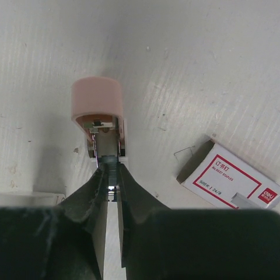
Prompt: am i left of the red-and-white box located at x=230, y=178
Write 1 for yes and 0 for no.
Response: 1

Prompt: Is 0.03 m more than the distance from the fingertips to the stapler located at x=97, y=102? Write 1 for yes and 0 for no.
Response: 0

